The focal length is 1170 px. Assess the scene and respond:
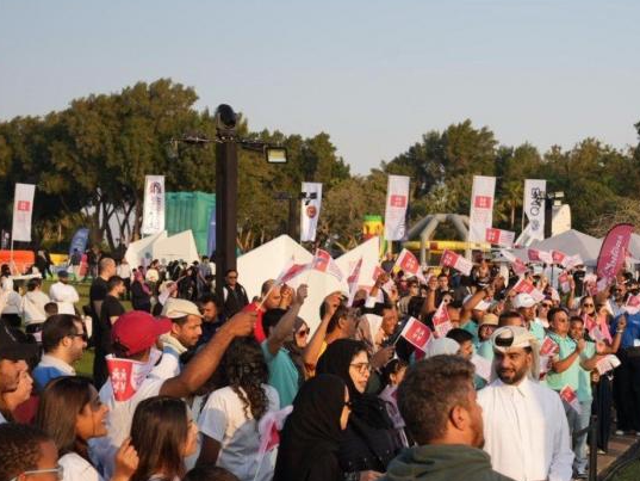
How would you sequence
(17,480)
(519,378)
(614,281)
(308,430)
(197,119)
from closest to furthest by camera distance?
(17,480)
(308,430)
(519,378)
(614,281)
(197,119)

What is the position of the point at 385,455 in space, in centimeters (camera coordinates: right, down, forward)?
(34, 111, 605)

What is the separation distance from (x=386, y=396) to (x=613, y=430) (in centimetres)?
1049

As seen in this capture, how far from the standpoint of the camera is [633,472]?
44.4 feet

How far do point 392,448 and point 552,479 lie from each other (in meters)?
0.86

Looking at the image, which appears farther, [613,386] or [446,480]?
[613,386]

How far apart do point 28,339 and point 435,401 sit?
27.3 ft

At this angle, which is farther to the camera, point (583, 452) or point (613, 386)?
point (613, 386)

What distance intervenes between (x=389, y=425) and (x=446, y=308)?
548 cm

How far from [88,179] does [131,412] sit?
70921mm

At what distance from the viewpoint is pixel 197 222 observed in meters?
59.0

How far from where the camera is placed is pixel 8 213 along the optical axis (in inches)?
3160

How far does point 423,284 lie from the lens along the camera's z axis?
21431mm

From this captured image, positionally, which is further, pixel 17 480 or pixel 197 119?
pixel 197 119

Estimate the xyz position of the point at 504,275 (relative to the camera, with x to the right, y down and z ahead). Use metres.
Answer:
(4.79, 0.90, 30.23)

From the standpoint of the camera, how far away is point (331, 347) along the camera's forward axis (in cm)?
661

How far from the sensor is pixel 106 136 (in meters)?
75.3

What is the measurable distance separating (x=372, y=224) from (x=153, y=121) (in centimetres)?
1797

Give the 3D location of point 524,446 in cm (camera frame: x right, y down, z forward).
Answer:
(107, 108, 610)

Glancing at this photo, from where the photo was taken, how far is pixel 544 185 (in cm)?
3943

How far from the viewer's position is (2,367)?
577 centimetres

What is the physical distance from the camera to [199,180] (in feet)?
245

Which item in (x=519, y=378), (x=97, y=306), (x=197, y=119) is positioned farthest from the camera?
(x=197, y=119)
